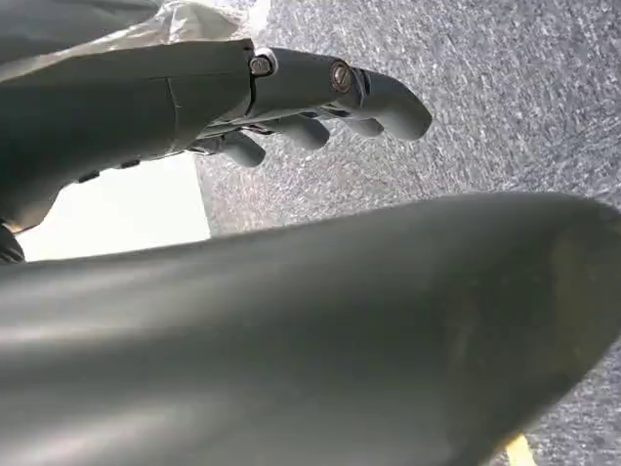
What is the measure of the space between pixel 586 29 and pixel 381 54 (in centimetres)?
31.0

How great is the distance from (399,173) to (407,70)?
0.159 meters

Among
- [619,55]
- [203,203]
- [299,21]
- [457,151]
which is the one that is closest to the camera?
[619,55]

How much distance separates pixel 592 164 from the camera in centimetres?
46.1

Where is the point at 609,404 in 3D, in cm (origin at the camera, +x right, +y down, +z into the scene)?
(34.0, 19.6, 47.3)

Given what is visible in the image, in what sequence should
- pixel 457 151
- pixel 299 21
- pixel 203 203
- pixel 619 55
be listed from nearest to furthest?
1. pixel 619 55
2. pixel 457 151
3. pixel 299 21
4. pixel 203 203

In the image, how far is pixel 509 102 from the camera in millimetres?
528

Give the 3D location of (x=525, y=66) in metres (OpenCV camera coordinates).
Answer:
(0.260, -0.201, 0.506)

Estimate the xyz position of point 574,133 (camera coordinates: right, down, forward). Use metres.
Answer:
(0.298, -0.113, 0.473)

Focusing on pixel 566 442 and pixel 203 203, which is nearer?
pixel 566 442

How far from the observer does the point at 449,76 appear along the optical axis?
0.592 m

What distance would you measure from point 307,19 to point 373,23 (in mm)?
194

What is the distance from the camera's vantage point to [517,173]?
20.84 inches

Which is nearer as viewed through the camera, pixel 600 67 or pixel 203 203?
pixel 600 67

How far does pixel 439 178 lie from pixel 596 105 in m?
0.215

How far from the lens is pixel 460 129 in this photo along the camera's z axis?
588mm

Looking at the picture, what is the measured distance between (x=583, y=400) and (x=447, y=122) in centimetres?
39.4

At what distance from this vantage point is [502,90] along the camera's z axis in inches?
20.99

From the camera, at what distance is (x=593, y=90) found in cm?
45.5

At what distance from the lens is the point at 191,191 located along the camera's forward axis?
4.203ft

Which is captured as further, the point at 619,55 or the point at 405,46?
the point at 405,46

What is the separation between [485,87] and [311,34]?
1.352 feet

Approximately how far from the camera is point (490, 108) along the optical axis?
54.9 cm
